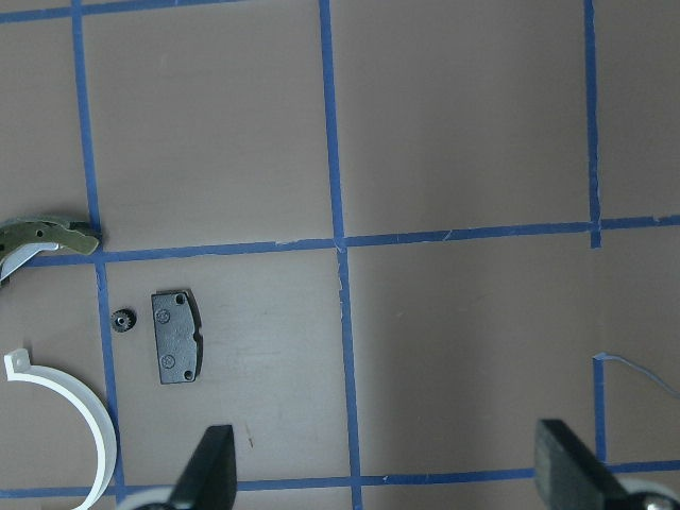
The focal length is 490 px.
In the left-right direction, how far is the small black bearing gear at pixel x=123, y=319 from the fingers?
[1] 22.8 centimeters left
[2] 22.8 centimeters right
[1] 22.8 centimeters left
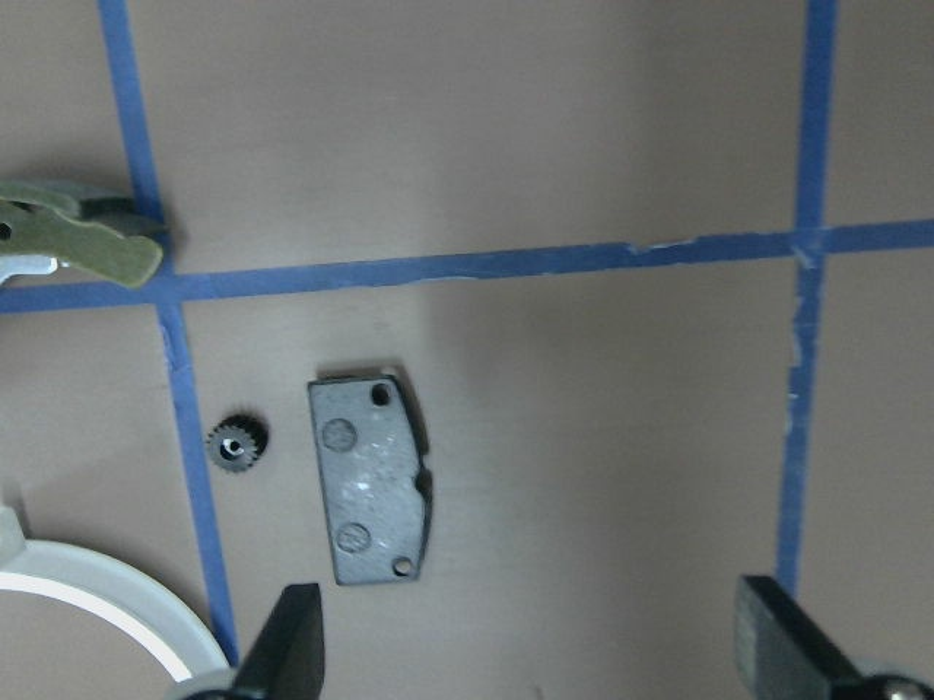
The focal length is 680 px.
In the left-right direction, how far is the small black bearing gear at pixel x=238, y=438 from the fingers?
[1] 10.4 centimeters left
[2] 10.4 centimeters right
[1] 10.4 centimeters left
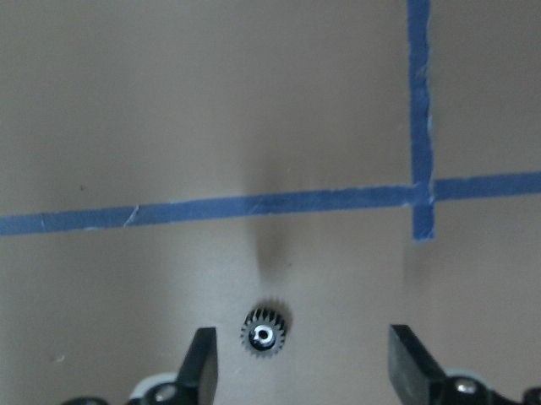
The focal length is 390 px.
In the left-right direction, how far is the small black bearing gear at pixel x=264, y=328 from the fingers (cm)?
1.6 centimeters left.
